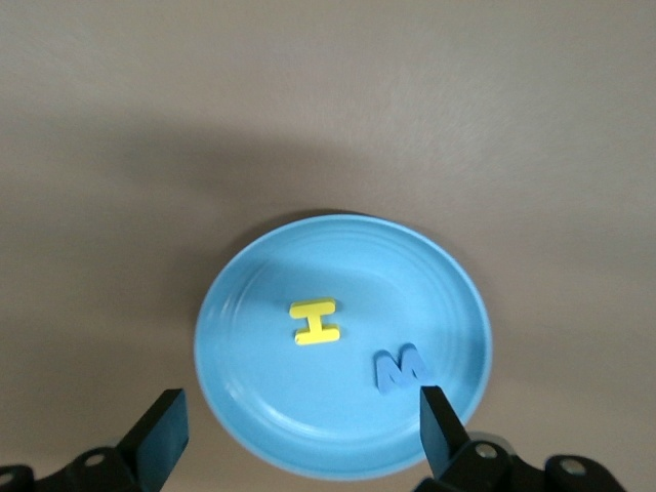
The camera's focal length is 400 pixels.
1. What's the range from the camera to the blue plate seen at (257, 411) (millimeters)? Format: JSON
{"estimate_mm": 291}
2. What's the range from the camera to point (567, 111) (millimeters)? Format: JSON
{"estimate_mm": 247}
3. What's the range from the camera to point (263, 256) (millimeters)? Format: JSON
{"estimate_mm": 258}
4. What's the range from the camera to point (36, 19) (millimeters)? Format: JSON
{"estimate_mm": 238}
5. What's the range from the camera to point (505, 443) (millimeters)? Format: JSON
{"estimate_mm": 309}
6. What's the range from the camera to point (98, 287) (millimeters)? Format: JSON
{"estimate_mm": 280}
